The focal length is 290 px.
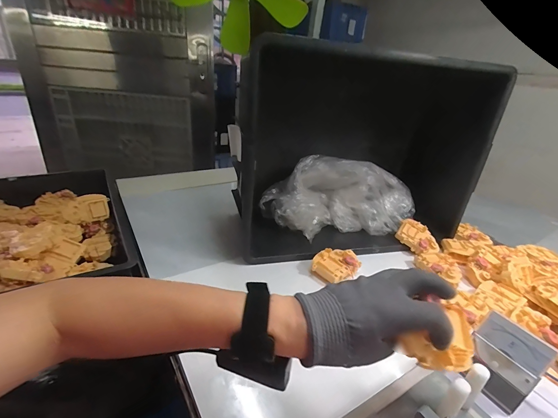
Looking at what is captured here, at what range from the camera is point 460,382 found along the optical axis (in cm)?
26.0

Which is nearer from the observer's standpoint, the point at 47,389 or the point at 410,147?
the point at 47,389

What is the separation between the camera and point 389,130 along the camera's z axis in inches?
30.21

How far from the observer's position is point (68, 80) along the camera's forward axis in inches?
55.24

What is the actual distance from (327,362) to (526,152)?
249.0 centimetres

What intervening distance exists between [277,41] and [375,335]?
1.310 feet

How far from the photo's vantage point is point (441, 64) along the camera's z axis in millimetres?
503

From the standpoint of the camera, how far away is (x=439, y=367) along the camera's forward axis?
0.839 ft

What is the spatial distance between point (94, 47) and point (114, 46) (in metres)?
0.108

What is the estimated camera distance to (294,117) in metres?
0.650

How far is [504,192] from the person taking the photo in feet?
7.090

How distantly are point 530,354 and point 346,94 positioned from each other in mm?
584

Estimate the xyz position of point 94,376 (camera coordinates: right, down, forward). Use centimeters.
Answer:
(-36.4, 33.2, 57.1)

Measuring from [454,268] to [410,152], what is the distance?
1.157ft

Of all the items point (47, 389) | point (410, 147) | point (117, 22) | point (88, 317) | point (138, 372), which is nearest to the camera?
point (88, 317)

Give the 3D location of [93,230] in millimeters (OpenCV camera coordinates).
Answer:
(-447, 51, 694)

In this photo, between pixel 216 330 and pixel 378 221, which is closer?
pixel 216 330

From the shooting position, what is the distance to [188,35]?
1469 millimetres

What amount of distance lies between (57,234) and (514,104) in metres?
2.519

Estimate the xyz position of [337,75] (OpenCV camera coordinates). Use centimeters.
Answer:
(13.2, -29.8, 64.5)

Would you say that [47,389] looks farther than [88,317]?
Yes

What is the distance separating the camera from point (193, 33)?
4.862 ft

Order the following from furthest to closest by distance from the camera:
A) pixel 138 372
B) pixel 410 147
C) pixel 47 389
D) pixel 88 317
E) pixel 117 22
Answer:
pixel 117 22 > pixel 410 147 > pixel 138 372 > pixel 47 389 > pixel 88 317
